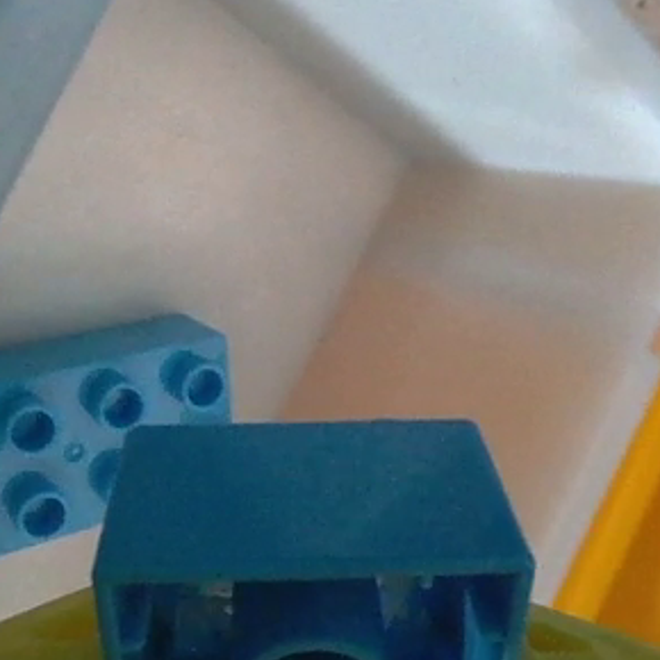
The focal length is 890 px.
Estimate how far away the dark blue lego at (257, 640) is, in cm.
7.0
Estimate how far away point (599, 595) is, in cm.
15.0
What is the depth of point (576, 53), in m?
0.13
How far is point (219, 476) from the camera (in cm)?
7.5
